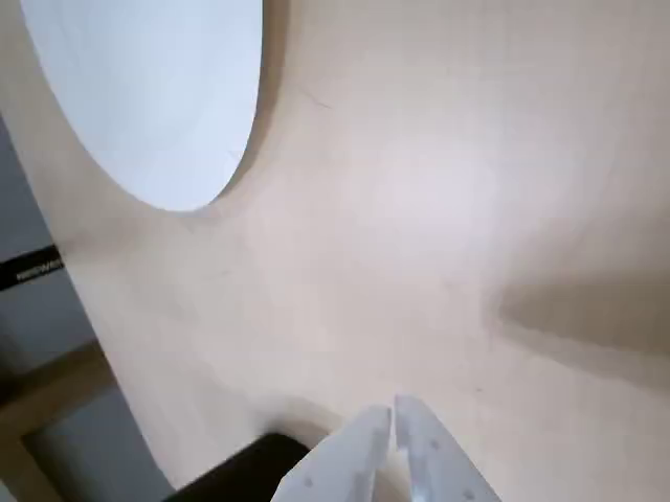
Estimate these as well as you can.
Query: Give me the depth of the spot at pixel (225, 485). (in inches) Reply in plain English.
Result: I'd estimate 7 inches.
Query: Relative to the camera, is the spot at pixel (385, 391) farther off than the spot at pixel (210, 479)? True or false?
Result: False.
Query: Find the depth of the spot at pixel (49, 46). (in inches) Reply in plain English.
Result: It's 6 inches away.
Query: Now find how far the spot at pixel (385, 391) is from the spot at pixel (225, 485). (in inches) Reply in plain English.
Result: Just about 4 inches.
